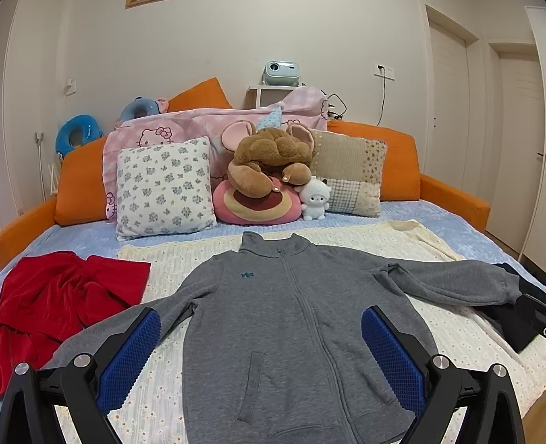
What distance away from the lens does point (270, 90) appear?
113.2cm

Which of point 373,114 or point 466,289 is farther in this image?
point 373,114

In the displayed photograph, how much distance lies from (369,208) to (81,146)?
1.528 meters

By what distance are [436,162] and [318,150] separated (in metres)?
1.423

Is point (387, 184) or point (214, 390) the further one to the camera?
point (387, 184)

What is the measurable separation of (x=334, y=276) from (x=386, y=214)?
660mm

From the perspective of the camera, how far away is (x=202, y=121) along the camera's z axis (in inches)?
39.39

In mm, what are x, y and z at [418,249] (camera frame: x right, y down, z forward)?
(486, 83, 718)

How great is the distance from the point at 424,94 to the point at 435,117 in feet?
1.052

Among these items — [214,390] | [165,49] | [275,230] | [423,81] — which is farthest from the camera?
[423,81]

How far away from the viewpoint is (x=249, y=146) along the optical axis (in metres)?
0.868

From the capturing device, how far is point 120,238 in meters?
0.803

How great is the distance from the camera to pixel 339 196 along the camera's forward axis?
3.343 ft

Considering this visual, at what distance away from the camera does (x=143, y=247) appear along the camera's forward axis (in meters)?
0.721

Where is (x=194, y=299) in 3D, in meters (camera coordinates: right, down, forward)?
(-0.160, 0.157, 0.474)

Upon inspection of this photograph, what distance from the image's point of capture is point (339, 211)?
1066 millimetres

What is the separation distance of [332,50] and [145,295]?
5.070ft

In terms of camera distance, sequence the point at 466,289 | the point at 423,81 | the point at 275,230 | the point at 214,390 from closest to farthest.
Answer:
the point at 214,390, the point at 466,289, the point at 275,230, the point at 423,81

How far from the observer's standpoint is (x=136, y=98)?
111.0 centimetres

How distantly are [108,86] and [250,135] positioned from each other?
97.6 cm

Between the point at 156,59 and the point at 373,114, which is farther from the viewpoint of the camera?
the point at 373,114

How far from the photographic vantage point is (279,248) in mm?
734

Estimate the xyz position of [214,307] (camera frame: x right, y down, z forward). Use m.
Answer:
(-0.113, 0.166, 0.457)
